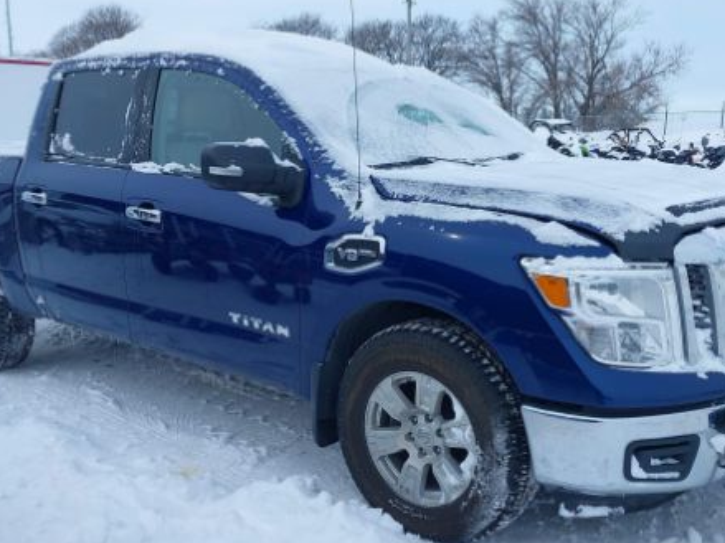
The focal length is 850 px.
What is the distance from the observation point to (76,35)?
219 ft

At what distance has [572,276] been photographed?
277 cm

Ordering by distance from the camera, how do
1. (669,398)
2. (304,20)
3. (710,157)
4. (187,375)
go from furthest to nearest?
(304,20) → (710,157) → (187,375) → (669,398)

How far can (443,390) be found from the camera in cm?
308

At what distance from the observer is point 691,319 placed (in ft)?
9.12

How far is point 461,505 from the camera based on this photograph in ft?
10.1

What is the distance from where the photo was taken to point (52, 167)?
472 cm

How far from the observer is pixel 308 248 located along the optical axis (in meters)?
3.46

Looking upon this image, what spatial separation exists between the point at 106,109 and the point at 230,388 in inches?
67.8

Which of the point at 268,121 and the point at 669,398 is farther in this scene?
the point at 268,121

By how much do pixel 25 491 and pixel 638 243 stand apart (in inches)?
107

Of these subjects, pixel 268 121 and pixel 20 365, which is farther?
pixel 20 365

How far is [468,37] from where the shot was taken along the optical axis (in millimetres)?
53206

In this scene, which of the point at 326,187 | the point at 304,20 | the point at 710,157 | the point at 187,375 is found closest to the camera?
the point at 326,187

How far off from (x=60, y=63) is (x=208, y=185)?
1757 mm

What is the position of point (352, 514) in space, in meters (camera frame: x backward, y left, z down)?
(-3.34, 0.04, 0.96)

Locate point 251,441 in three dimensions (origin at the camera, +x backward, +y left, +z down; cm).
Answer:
(-428, 55, 85)

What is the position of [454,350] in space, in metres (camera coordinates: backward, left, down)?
(-3.01, -0.33, 0.28)

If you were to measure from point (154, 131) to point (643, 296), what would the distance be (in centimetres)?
253

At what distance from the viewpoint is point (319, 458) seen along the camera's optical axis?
13.4ft

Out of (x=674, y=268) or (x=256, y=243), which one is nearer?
(x=674, y=268)

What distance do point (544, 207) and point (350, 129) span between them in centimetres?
108

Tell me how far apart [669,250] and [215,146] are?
174 centimetres
